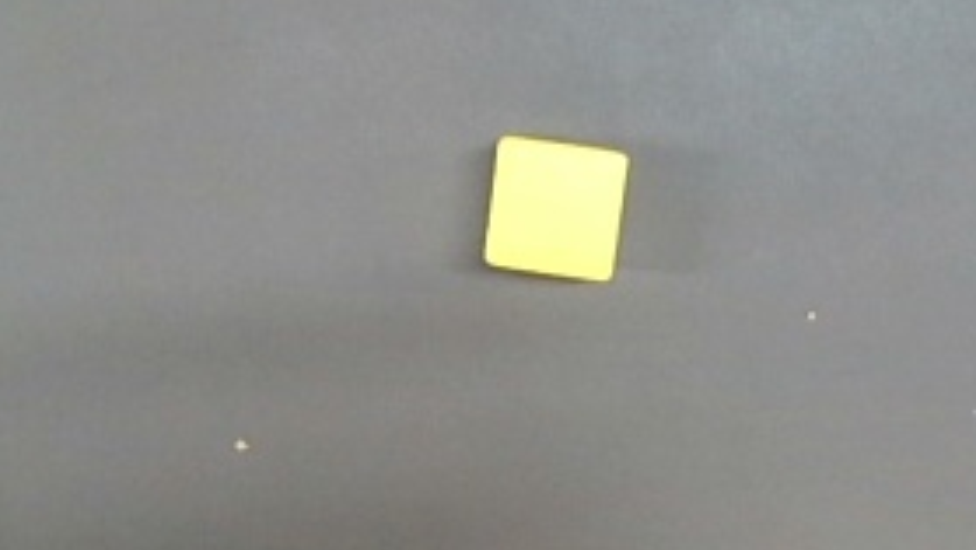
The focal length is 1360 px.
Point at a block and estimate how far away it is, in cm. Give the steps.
Position in the image: (557, 194)
Edge pixels: (546, 275), (564, 144)
Size in the image = sqrt((564 - 546)^2 + (275 - 144)^2) = 132 px
Actual size ≈ 5.0 cm
Distance = focal length * actual size / size in the image = 1360 * 5.0 / 132 = 51.5 cm
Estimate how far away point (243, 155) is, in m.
0.551
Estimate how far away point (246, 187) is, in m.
0.553
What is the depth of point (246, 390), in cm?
56.8
